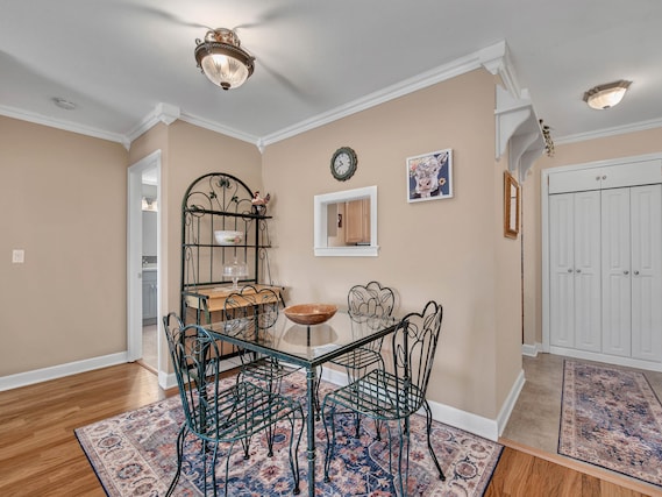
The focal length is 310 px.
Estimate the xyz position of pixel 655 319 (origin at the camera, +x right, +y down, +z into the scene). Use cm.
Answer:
(326, 71, 301)

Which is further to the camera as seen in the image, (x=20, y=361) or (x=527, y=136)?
(x=20, y=361)

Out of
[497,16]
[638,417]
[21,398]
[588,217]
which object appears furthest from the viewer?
[588,217]

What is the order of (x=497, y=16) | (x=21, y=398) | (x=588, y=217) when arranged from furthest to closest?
(x=588, y=217) > (x=21, y=398) > (x=497, y=16)

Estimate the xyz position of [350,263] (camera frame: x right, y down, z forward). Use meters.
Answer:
(0.18, 0.14, 2.80)

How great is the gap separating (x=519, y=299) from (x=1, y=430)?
4.05 metres

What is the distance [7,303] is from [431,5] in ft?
13.5

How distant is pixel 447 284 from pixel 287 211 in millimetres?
1865

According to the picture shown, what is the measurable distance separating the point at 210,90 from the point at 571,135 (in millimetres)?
3735

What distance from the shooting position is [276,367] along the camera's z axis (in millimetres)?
2234

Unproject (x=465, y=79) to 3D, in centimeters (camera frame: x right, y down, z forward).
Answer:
(93, -116, 211)

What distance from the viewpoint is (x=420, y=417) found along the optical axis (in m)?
2.25

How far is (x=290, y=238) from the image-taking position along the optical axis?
3349 millimetres

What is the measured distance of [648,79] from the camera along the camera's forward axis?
7.54 ft

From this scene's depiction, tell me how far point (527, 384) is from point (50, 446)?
360cm

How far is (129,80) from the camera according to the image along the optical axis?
8.12 ft

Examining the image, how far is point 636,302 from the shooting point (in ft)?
10.2

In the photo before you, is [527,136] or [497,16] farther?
[527,136]

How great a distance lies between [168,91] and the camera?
2.63 meters

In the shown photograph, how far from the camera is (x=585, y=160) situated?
3356 mm

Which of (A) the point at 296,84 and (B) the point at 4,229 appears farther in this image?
(B) the point at 4,229

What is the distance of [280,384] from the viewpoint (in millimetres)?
2705

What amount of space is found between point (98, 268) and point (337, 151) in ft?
9.28
